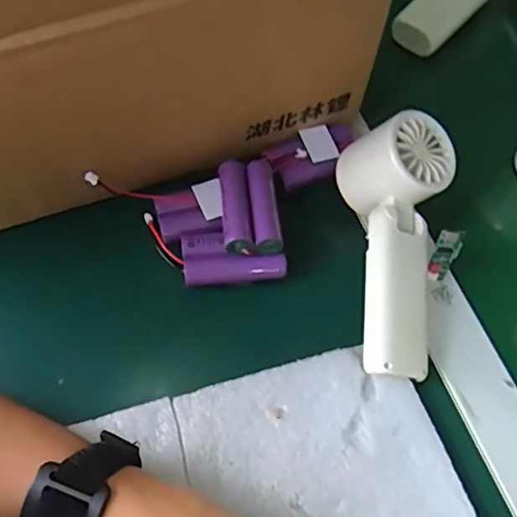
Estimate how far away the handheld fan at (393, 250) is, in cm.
35.2
